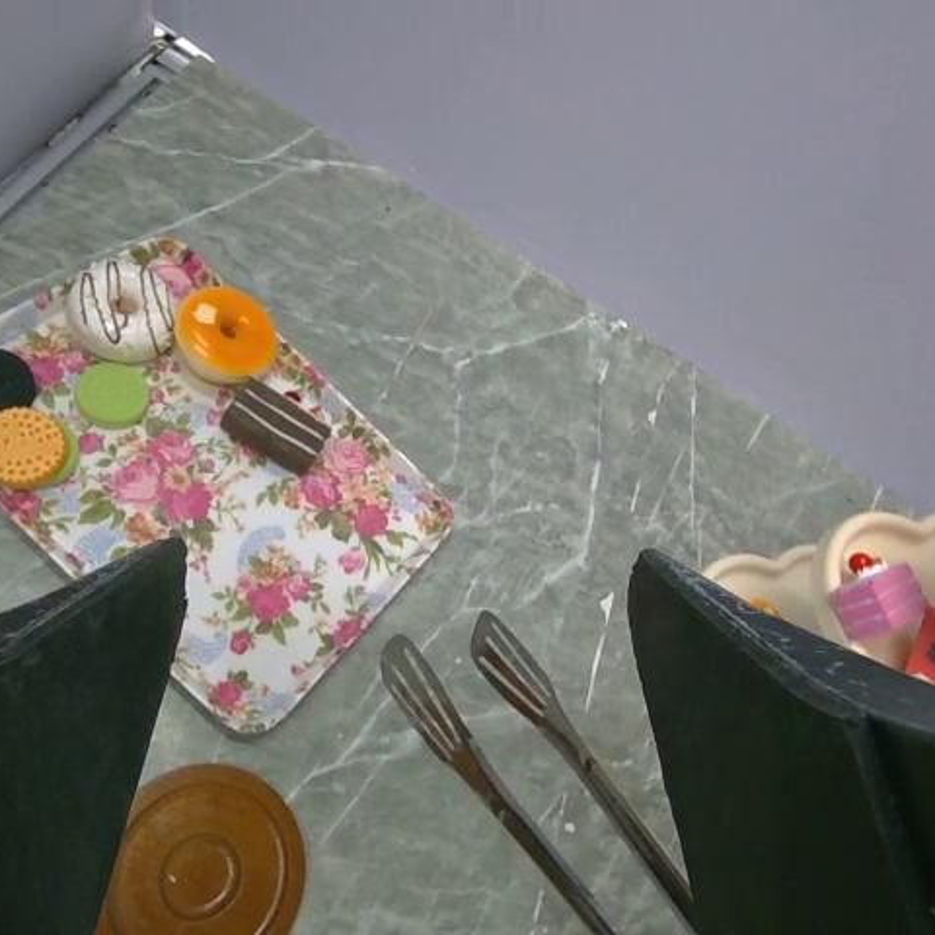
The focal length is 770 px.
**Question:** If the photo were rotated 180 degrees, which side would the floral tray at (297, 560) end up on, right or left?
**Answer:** right

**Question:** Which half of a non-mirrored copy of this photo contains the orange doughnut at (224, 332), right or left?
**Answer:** left

